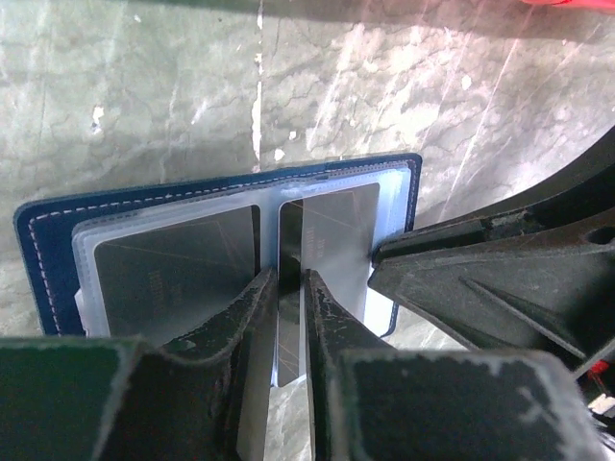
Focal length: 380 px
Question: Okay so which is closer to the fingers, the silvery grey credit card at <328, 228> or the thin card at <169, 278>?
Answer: My pick is the silvery grey credit card.

